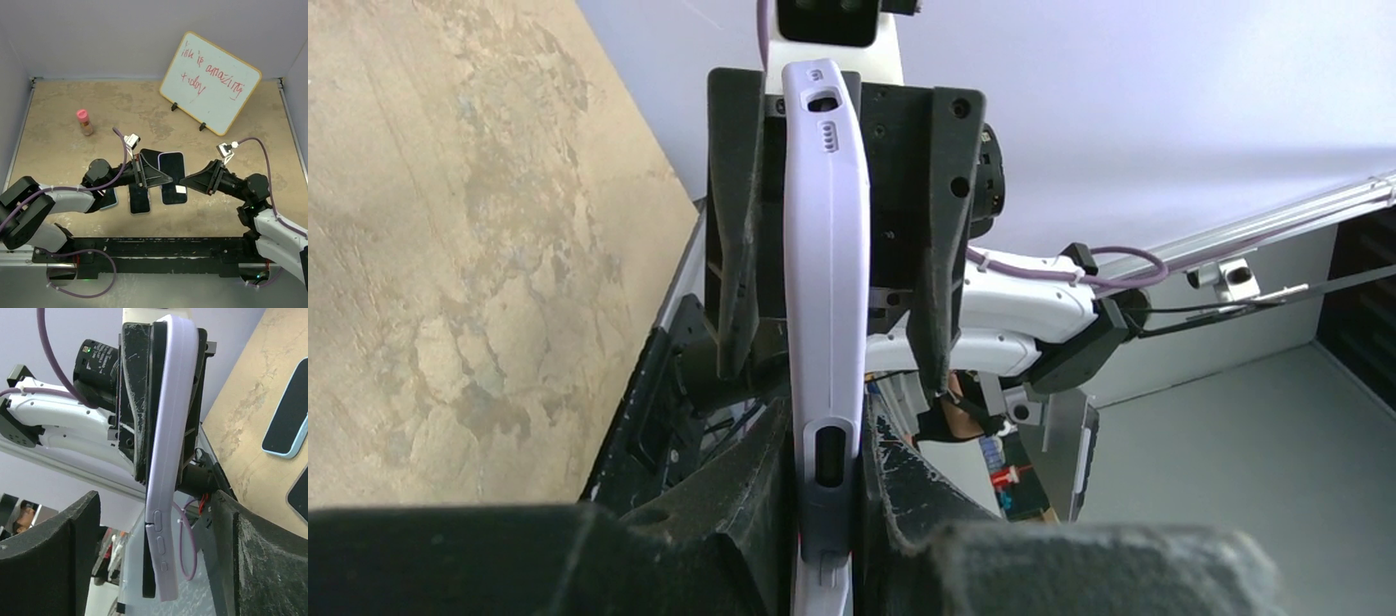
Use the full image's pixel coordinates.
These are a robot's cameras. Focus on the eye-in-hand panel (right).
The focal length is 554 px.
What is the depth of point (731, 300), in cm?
17.1
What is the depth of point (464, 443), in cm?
27.3
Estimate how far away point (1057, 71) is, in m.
0.614
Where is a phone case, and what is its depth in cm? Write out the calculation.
Position in the image: (825, 256)
Edges: (788, 337), (865, 337)
Apparent size = 865 - 788 = 77 px
Real size ≈ 1.1 cm
Distance = focal length * real size / apparent size = 554 * 1.1 / 77 = 7.9 cm
